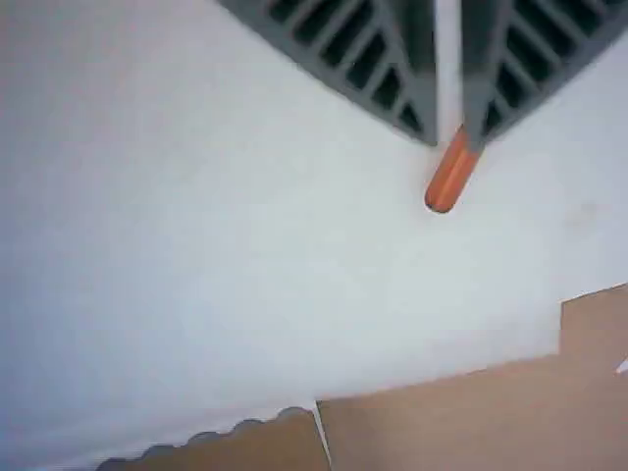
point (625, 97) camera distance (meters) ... 0.226
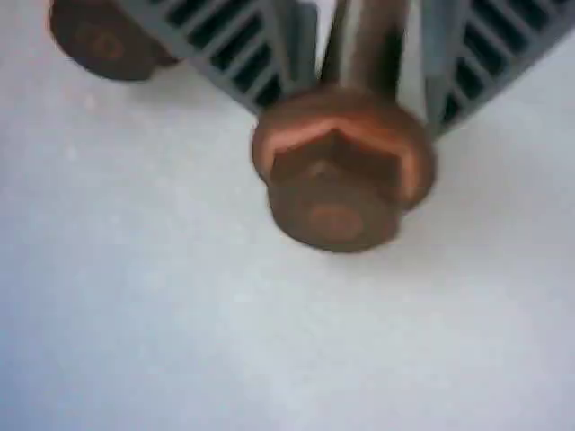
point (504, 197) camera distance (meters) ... 0.116
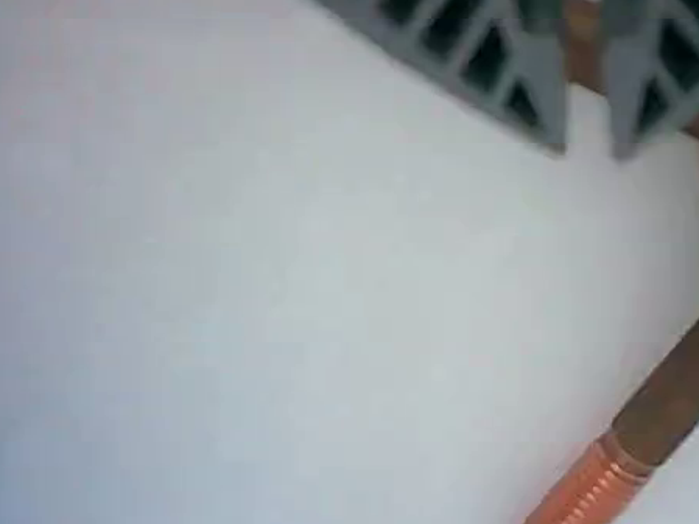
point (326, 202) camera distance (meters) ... 0.222
